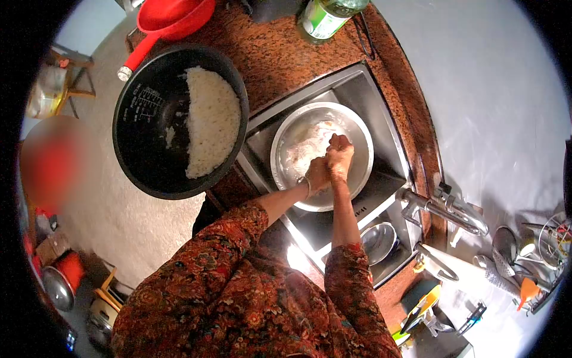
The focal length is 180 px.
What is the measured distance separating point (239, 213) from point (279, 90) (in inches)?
10.68

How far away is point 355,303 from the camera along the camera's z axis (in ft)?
0.794

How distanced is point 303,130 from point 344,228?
36.4 centimetres

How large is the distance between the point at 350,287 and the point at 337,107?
0.479m

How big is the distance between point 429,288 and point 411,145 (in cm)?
85.3

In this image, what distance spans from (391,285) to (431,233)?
0.304m

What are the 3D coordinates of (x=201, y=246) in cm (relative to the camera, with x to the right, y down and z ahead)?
(-13.0, 8.7, 21.2)

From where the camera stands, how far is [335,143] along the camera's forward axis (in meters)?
0.434

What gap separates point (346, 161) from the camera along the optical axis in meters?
0.416

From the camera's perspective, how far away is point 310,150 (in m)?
0.620

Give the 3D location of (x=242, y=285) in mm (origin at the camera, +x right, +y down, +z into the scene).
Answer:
(-65, 122, 184)

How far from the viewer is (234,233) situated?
26.5cm

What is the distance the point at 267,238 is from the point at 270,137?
32.7cm

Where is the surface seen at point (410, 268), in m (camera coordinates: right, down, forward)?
(0.526, 0.409, 0.672)

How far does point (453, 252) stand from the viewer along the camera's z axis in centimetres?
55.7

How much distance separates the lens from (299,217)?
695 millimetres

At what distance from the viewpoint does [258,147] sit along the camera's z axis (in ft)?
1.935

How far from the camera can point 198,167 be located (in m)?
0.298
